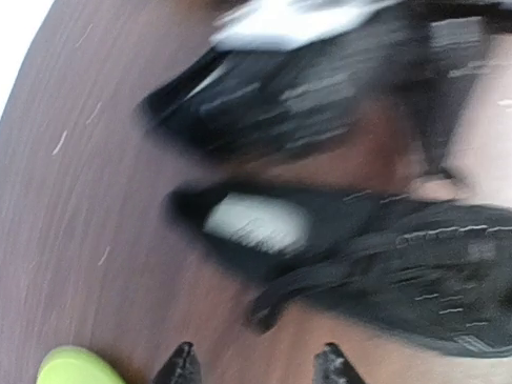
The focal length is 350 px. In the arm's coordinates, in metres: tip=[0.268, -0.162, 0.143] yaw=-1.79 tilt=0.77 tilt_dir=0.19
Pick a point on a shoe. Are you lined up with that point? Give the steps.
Shoe: at (477, 281)
Going straight down, the gripper lands at: (332, 310)
Error right in the image ≈ 0.084 m
Error up in the image ≈ 0.016 m
Image right, in the arm's axes = (cos(yaw), sin(yaw)) = (cos(-1.79), sin(-1.79)) = (-0.217, -0.976)
Image up, in the arm's axes = (-sin(yaw), cos(yaw)) = (0.976, -0.217)
Move = error right × image right + error up × image up = 0.084 × (-0.217, -0.976) + 0.016 × (0.976, -0.217) = (-0.003, -0.085) m
New position = tip + move = (0.268, -0.162) + (-0.003, -0.085) = (0.265, -0.247) m
Length of the move = √((-0.003)² + (-0.085)²) = 0.085 m
Lined up (within 0.02 m)? 0.085 ≥ 0.02, so no
